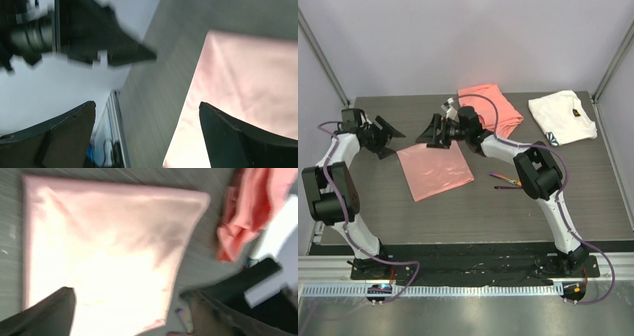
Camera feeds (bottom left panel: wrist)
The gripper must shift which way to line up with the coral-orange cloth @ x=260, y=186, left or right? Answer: Right
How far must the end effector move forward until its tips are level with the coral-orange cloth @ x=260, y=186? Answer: Approx. 275 mm
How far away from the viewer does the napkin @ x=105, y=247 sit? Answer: Approx. 266 mm
